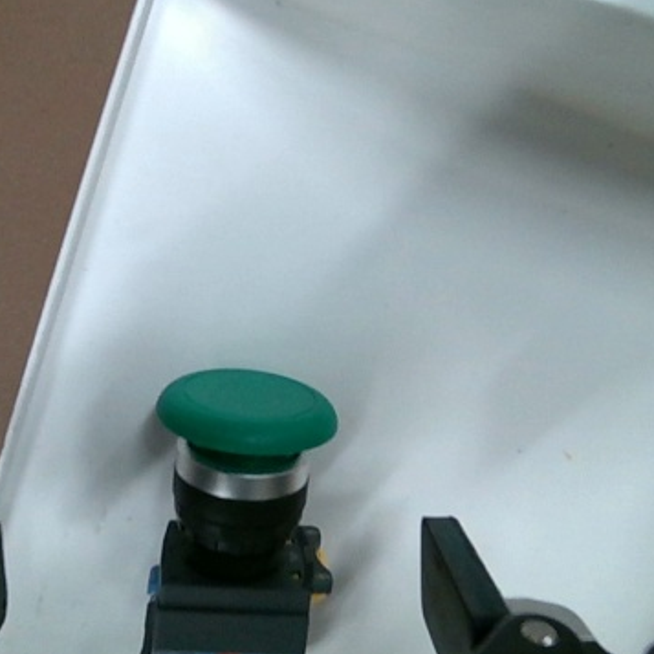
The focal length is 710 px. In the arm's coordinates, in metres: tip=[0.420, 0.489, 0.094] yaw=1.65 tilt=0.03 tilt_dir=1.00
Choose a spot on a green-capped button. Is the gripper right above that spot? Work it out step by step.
Green-capped button: at (248, 413)
Going straight down, the gripper lands at: (214, 493)
Gap right in the picture ≈ 0.010 m
Gap up in the picture ≈ 0.019 m
Picture right, in the arm's axes = (cos(yaw), sin(yaw)) = (cos(1.65), sin(1.65)) = (-0.079, 0.997)
Picture up, in the arm's axes = (-sin(yaw), cos(yaw)) = (-0.997, -0.079)
Move = gap right · picture right + gap up · picture up = 0.010 · (-0.079, 0.997) + 0.019 · (-0.997, -0.079) = (-0.020, 0.008) m
Target = tip + move = (0.420, 0.489) + (-0.020, 0.008) = (0.400, 0.497) m
Distance to move = √((-0.020)² + 0.008²) = 0.022 m
Lined up (within 0.02 m)? 0.022 ≥ 0.02, so no
